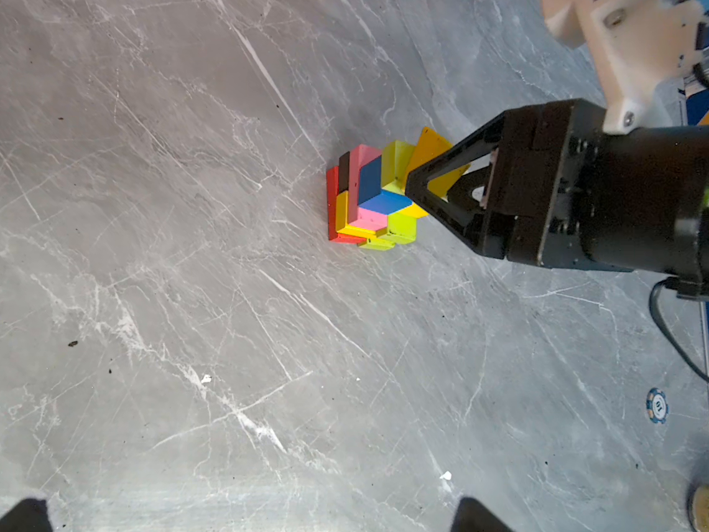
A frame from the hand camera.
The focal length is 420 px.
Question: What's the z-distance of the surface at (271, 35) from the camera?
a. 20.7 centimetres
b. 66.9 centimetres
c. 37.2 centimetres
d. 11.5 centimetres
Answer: c. 37.2 centimetres

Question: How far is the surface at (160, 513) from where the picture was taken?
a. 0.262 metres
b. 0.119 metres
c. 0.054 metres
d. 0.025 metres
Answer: a. 0.262 metres

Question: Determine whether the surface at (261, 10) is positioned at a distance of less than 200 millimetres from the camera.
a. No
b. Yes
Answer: a. No

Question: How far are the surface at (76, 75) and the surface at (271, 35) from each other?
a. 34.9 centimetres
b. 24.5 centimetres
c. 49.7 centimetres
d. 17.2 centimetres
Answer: d. 17.2 centimetres

